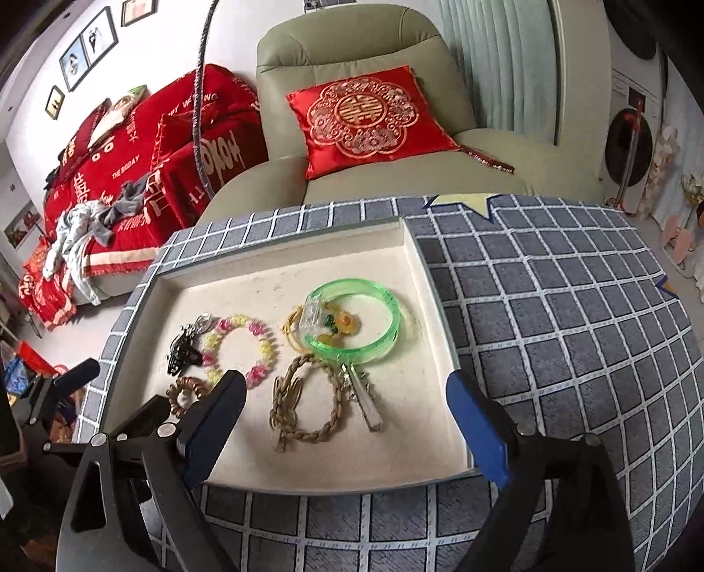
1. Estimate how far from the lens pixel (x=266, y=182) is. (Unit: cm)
59.5 centimetres
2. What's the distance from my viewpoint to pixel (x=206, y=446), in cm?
7.1 centimetres
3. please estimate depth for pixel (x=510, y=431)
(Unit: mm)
67 millimetres
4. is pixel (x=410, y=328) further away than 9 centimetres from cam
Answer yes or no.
yes
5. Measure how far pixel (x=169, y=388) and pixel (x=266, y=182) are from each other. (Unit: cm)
54.0 centimetres
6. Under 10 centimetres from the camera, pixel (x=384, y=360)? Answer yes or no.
no
